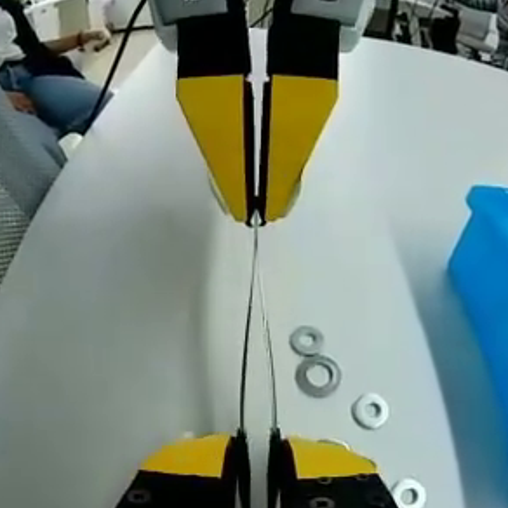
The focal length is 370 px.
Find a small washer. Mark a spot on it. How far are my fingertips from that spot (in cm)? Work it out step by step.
Where the fingertips would meet: at (272, 439), depth ≈ 12.5 cm
Small washer: at (319, 390), depth ≈ 14.7 cm
Ahead = object depth − fingertip depth = 14.7 − 12.5 = 2.2 cm
Right of the fingertips ≈ 2.0 cm
Down from the fingertips ≈ -1.2 cm
Total distance = √(ahead² + right² + down²) = √(2.2² + 2.0² + (-1.2)²) = 3.2 cm
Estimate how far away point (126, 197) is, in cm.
22.8
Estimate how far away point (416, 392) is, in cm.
14.7
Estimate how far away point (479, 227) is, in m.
0.156
